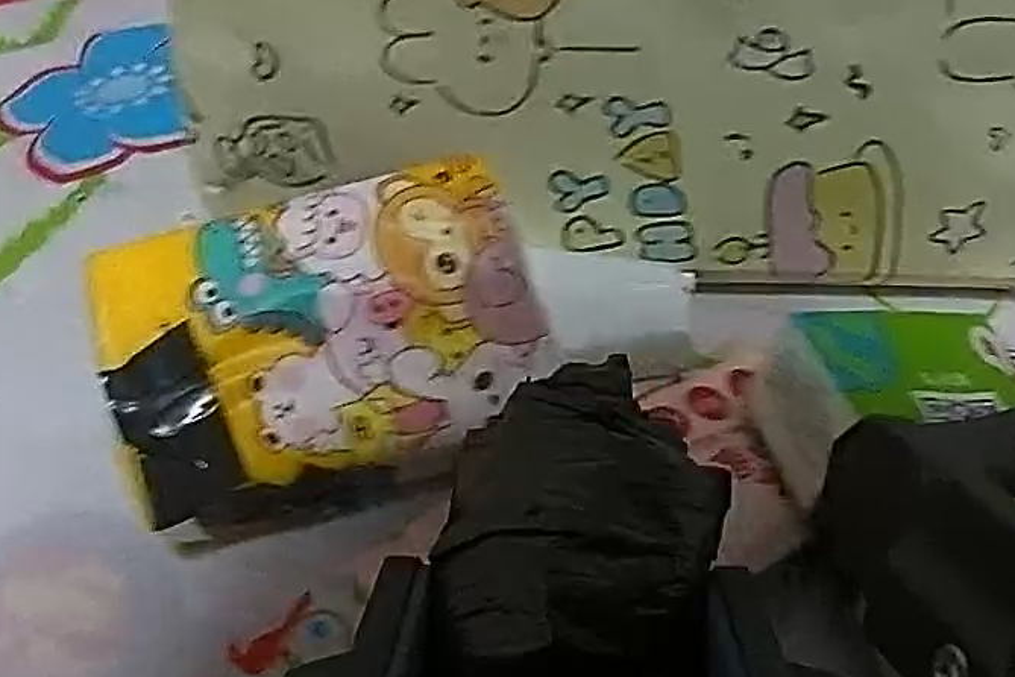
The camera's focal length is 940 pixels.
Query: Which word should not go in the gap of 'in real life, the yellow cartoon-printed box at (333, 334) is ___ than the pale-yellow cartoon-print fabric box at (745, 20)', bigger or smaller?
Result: bigger
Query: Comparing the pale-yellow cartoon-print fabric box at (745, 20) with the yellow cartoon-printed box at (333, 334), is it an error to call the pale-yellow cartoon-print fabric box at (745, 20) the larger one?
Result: no
